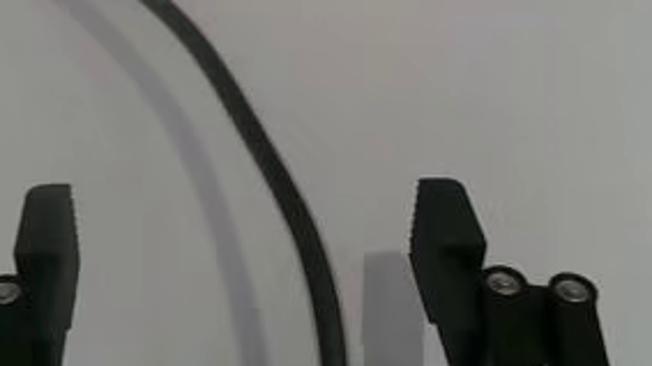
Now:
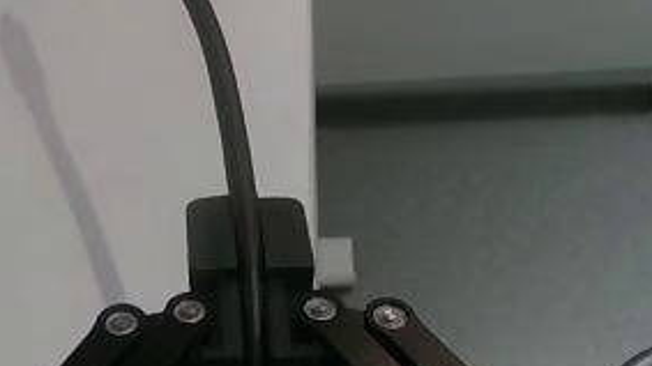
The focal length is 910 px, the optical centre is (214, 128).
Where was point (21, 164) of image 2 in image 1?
[313, 86]
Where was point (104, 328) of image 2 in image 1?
on the gripper
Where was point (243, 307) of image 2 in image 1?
moved
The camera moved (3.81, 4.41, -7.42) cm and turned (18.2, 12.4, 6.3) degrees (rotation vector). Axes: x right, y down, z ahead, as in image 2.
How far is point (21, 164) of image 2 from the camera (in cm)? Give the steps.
Match in image 1: (313, 86)
Lens distortion: small
With the camera's turn undone = (313, 86) rotated by (-18.2, -12.4, -6.3) degrees = (125, 382)
Parallax in y = 382 − 164 = 218 px
Pixels from centre = 382 − 128 = 254 px
Depth = (focal length × move down − pixels from centre × move ahead) / parallax = (910 × 4.41 − 254 × (-7.42)) / 218 = (4013.1 − (-1884.68)) / 218 = 5897.78 / 218 = 27.1 cm
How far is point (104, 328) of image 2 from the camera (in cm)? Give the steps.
Match in image 1: it moves with the camera, so can't triangulate
Depth ≈ 14.8 cm
